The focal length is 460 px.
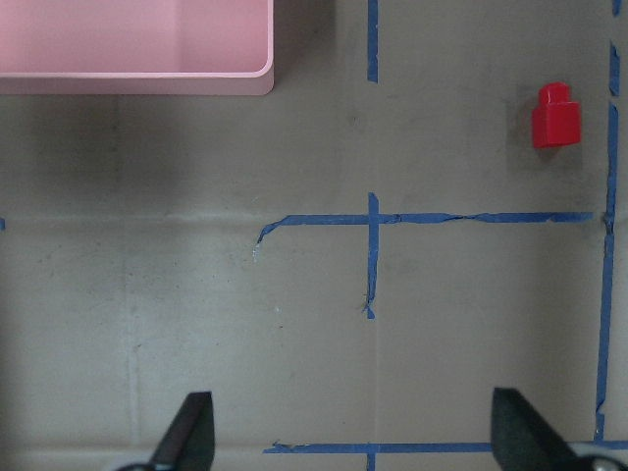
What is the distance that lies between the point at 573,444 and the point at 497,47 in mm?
416

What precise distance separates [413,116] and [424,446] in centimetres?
34.1

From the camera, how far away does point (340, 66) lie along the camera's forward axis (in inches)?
17.51

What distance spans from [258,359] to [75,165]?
0.882ft

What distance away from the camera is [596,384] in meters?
0.473

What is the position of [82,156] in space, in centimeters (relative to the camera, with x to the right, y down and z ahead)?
(-23.2, -7.9, 45.3)

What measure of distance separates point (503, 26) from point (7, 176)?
51.2 cm

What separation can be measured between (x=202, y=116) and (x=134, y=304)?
0.203m

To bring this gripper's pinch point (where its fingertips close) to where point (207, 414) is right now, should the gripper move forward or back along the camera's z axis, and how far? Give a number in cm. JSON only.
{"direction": "back", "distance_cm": 2.1}

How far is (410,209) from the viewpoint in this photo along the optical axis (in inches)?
18.00

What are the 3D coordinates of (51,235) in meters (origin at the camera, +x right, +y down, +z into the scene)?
(-0.267, 0.000, 0.461)

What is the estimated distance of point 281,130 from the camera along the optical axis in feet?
1.478

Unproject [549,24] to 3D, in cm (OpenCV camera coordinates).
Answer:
(22.7, -20.5, 44.1)

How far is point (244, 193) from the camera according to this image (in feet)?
1.497

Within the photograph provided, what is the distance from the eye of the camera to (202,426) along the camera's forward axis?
0.435 ft

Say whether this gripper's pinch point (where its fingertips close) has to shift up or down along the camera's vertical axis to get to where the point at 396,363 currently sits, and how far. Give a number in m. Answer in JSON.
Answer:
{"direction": "down", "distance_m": 0.075}

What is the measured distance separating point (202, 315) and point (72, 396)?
164mm

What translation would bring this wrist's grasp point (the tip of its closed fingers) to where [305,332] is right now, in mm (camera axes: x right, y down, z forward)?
(-22, 42, 309)

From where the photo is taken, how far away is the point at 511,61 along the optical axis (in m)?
0.444

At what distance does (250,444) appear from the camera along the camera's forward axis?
480 mm

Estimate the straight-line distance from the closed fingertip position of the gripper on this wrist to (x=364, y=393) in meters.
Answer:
0.334

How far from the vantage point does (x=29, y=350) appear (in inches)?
18.56
